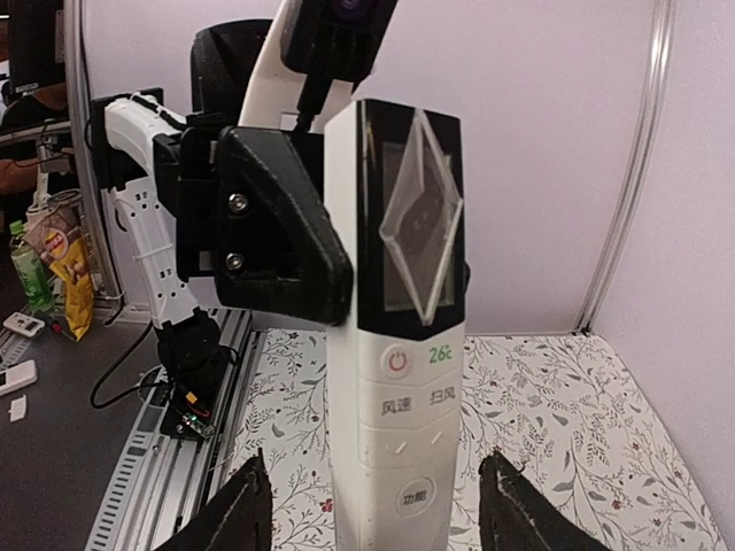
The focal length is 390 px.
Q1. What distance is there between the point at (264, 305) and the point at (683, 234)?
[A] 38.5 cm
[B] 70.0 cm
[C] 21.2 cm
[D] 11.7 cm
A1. B

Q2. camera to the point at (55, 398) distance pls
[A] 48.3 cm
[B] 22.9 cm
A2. A

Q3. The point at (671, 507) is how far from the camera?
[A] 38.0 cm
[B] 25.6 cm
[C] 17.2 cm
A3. A

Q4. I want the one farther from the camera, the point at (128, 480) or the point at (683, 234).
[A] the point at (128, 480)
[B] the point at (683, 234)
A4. B

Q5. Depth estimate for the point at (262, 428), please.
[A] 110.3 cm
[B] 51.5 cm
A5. B

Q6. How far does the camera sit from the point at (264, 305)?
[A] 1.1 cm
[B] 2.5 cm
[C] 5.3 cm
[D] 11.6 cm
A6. D

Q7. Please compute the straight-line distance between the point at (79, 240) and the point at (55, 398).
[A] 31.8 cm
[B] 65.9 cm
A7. A

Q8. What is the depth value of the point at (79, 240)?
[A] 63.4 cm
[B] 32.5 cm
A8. A

